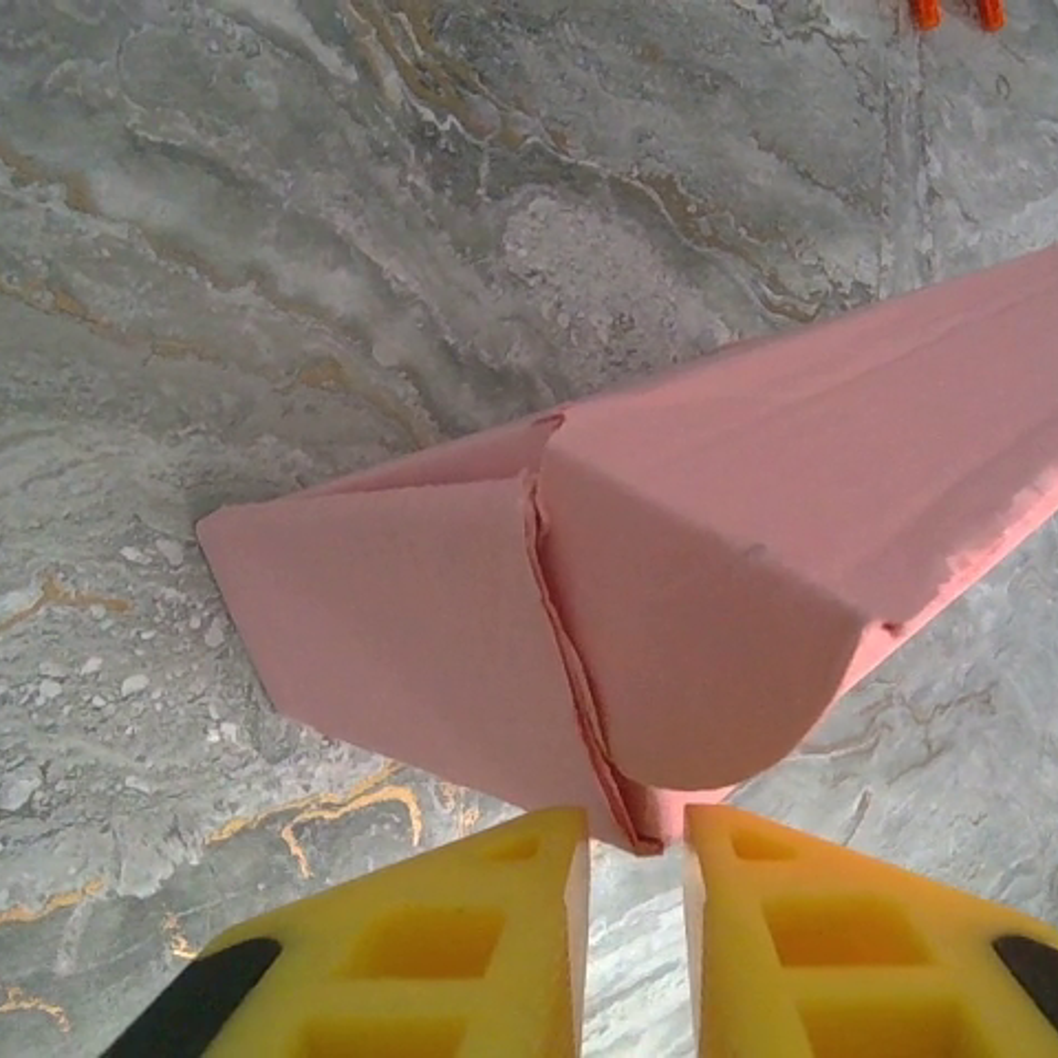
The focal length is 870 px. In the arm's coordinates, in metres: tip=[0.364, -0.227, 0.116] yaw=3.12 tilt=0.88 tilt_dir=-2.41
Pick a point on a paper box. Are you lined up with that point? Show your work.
Paper box: at (787, 508)
Where the gripper would land if lowered straight down: (396, 784)
Offset right in the picture ≈ 0.001 m
Offset up in the picture ≈ 0.035 m
Picture right, in the arm's axes = (cos(yaw), sin(yaw)) = (cos(3.12), sin(3.12)) = (-1.000, 0.022)
Picture up, in the arm's axes = (-sin(yaw), cos(yaw)) = (-0.022, -1.000)
Move = offset right × picture right + offset up × picture up = 0.001 × (-1.000, 0.022) + 0.035 × (-0.022, -1.000) = (-0.002, -0.035) m
Goal = tip + move = (0.364, -0.227) + (-0.002, -0.035) = (0.362, -0.262) m
Length of the move = √((-0.002)² + (-0.035)²) = 0.035 m
Lined up (within 0.02 m)? 0.035 ≥ 0.02, so no
